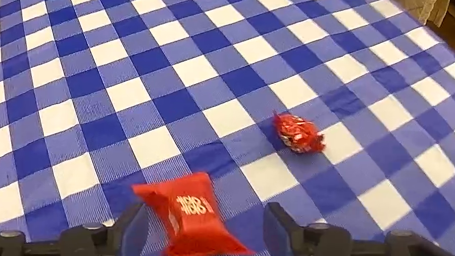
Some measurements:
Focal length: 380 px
To place the red candy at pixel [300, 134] at the red snack packet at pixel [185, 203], the robot would have to move it horizontally to the left in the image.
Considering only the image's vertical axis, the way the red candy lies from the red snack packet is up.
